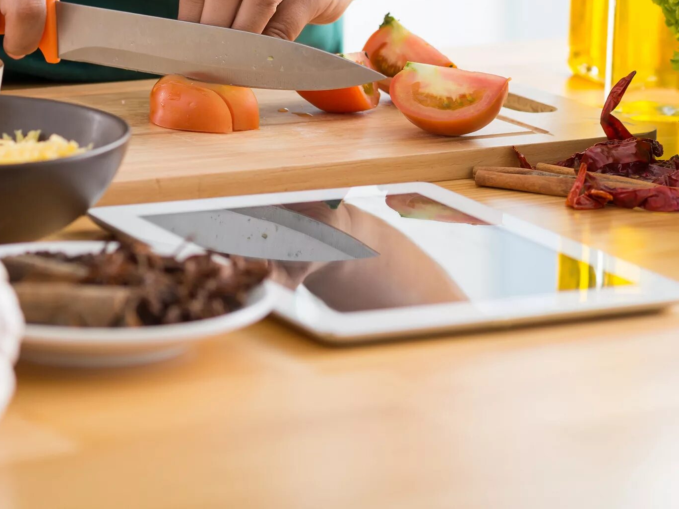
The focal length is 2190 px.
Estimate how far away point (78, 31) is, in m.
1.245
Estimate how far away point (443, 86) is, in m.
1.272
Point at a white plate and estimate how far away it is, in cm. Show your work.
Location: (123, 337)
Edge pixels: (28, 325), (266, 316)
Span in pixels = sqrt((266 - 28)**2 + (325 - 316)**2) = 238 px
True span ~ 9.1 cm
Distance = focal length * true span / span in pixels = 2190 * 9.1 / 238 = 83.7 cm
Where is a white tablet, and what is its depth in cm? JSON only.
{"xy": [401, 259], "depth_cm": 100.7}
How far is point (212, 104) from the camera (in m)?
1.256
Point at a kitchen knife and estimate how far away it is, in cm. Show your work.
Location: (193, 50)
Edge pixels: (2, 23), (383, 77)
Span in pixels = sqrt((383 - 2)**2 + (77 - 23)**2) = 385 px
True span ~ 21.8 cm
Distance = focal length * true span / span in pixels = 2190 * 21.8 / 385 = 124.0 cm
